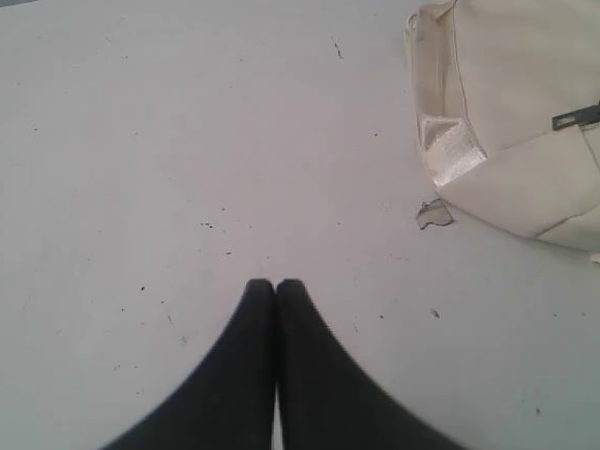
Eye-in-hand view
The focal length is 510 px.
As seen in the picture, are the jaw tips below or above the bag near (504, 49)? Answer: below
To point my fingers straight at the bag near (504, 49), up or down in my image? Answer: up
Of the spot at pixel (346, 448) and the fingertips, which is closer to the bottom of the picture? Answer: the spot at pixel (346, 448)
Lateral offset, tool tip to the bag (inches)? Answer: right by 6.0 in
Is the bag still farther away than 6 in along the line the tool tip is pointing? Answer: yes
